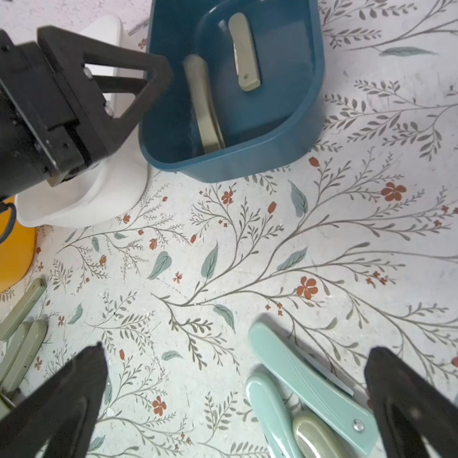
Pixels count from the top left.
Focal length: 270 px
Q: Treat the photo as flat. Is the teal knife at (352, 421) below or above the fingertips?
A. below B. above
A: A. below
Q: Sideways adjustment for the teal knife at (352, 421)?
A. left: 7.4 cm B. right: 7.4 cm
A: B. right: 7.4 cm
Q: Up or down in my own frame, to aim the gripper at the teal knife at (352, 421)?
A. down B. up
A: A. down
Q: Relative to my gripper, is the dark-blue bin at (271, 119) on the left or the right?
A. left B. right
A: B. right
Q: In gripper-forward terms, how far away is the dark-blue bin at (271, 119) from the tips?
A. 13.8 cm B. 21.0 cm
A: B. 21.0 cm
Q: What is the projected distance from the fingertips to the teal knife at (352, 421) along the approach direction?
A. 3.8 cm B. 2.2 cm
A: A. 3.8 cm
